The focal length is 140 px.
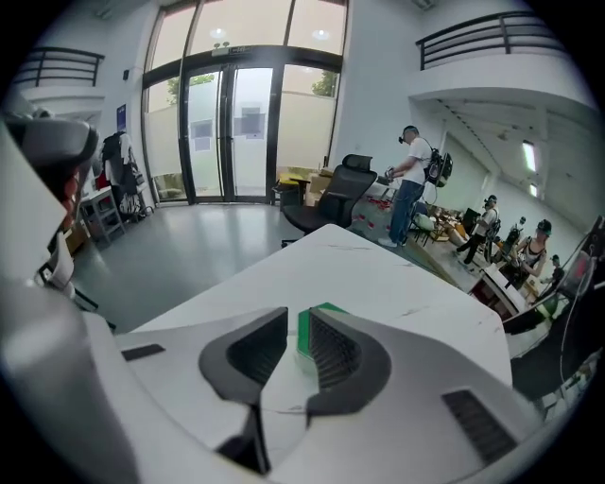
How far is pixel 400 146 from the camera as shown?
1.931 m

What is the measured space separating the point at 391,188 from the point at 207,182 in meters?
3.101

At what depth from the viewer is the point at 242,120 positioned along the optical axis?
1.796 meters

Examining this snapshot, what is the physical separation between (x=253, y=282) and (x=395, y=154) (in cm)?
291.3

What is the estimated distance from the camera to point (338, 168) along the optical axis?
58.22 inches

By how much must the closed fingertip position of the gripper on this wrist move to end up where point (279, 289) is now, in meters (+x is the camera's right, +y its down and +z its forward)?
(-0.034, 0.045, 0.154)

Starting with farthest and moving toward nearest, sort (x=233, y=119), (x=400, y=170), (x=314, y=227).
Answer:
(x=233, y=119) > (x=400, y=170) > (x=314, y=227)

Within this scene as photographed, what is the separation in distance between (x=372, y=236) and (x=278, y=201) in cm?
174.3

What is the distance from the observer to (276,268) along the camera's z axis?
304 mm

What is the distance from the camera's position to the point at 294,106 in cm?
177.0

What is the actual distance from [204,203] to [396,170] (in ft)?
10.654

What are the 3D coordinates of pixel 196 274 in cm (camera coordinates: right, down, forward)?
(-102.5, 35.5, 119.4)

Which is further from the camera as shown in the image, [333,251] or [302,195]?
[302,195]

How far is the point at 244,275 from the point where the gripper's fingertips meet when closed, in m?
0.203

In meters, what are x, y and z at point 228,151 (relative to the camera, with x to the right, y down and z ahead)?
(-1.210, -1.450, 2.019)

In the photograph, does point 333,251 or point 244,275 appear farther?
point 333,251

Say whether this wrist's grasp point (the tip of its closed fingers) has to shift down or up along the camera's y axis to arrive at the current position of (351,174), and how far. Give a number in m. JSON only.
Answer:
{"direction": "up", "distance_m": 0.712}

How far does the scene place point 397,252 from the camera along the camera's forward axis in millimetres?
1813

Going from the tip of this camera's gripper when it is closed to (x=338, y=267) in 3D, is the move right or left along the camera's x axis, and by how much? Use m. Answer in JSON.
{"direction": "right", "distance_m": 0.097}

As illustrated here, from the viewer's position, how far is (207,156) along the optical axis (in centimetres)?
200.4

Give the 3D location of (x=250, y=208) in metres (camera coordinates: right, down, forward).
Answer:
(-0.896, -0.541, 2.460)

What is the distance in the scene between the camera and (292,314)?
0.222m

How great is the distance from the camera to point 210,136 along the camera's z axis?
1.833 metres

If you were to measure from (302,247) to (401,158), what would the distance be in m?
2.847

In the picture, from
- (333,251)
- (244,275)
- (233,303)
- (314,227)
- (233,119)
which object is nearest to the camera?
(233,303)

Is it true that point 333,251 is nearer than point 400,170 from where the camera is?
Yes

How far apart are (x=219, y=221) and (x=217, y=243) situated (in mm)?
559
